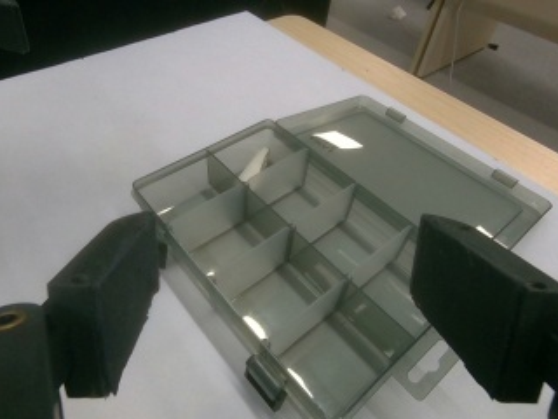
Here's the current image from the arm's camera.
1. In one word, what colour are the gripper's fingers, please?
Black
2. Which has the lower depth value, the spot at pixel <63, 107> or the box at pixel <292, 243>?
The box at pixel <292, 243>
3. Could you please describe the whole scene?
An open, see-through plastic organiser with several compartments rests on a white surface, with its lid folded back. A small pale object sits in one of the compartments, while the others look empty. Two dark gripper fingers reach in from the left and right, and a wooden edge and the floor can be seen in the background.
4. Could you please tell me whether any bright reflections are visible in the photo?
Yes, there are bright reflections of light on the shiny plastic.
